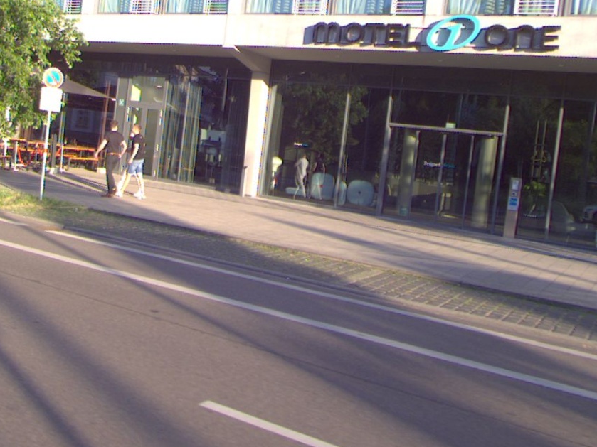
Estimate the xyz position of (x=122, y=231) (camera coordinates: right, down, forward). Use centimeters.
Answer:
(-328, 15, 1285)

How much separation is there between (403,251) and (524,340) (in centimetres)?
565

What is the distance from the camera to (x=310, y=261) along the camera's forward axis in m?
12.0

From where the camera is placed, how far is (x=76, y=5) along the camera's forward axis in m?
22.6

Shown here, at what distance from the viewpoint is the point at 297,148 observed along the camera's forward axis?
31.7 m

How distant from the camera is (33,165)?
2455 centimetres

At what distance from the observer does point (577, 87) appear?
1789cm

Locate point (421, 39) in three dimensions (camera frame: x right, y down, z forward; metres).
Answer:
(2.97, -4.33, 17.22)

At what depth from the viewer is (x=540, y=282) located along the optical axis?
487 inches

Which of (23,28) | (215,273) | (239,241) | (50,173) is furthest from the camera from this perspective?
(50,173)

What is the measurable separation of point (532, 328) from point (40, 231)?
26.0ft

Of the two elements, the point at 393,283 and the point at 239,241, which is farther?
the point at 239,241

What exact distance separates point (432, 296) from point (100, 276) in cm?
474

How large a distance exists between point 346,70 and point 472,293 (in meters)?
10.9

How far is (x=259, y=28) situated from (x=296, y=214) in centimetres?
520

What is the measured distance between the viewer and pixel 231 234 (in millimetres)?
13614

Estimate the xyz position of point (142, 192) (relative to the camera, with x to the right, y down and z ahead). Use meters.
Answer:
(-4.02, -0.78, 17.75)

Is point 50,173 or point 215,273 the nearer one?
point 215,273

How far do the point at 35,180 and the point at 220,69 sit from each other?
6.83 m

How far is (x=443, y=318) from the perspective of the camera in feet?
30.1

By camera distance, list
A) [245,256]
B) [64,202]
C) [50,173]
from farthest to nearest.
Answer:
[50,173] > [64,202] > [245,256]

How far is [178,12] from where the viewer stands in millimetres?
21035

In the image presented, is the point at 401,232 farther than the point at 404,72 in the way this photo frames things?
No
